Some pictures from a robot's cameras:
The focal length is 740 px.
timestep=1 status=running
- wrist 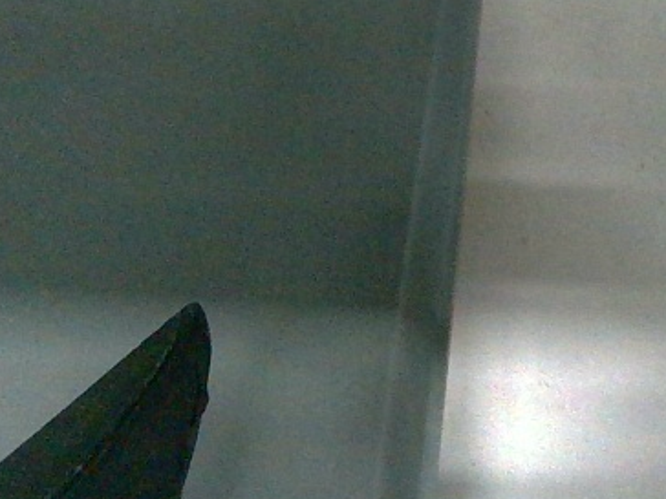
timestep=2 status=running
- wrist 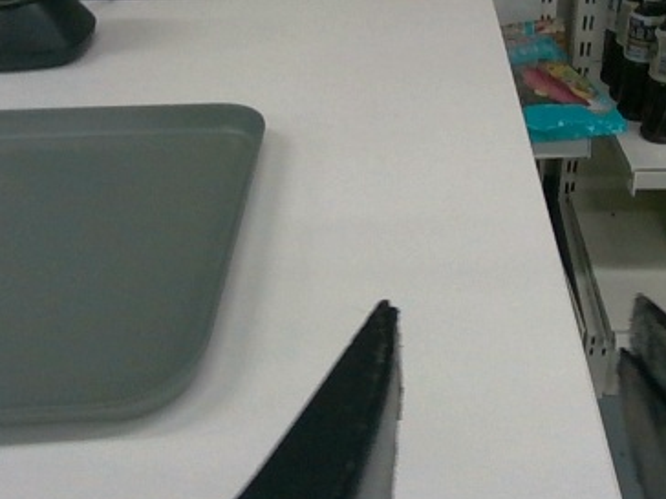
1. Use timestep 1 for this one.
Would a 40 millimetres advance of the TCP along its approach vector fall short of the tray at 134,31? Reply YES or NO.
YES
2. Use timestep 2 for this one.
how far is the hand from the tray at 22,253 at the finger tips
360 millimetres
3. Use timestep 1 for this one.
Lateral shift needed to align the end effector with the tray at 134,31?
left 78 millimetres
